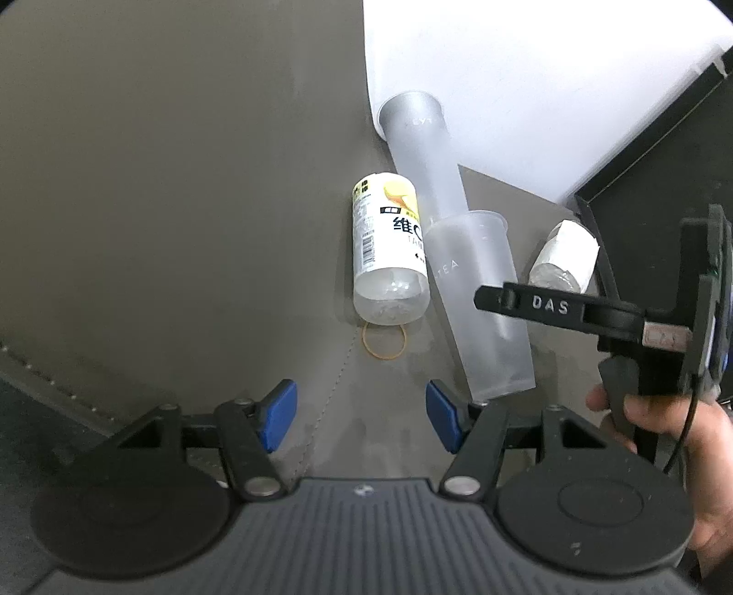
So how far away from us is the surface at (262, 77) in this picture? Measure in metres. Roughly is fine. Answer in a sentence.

The surface at (262, 77) has a depth from the camera of 0.15 metres.

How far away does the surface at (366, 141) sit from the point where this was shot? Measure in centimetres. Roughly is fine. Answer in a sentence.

In camera coordinates, the surface at (366, 141) has a depth of 37 centimetres.

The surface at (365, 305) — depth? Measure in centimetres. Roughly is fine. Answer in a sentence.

The depth of the surface at (365, 305) is 29 centimetres.

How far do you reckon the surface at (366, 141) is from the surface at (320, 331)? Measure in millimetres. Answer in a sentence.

The distance of the surface at (366, 141) from the surface at (320, 331) is about 232 millimetres.

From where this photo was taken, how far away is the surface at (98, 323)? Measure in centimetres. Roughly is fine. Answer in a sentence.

The camera sees the surface at (98, 323) at a depth of 10 centimetres.

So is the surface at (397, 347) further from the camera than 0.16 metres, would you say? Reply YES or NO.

YES

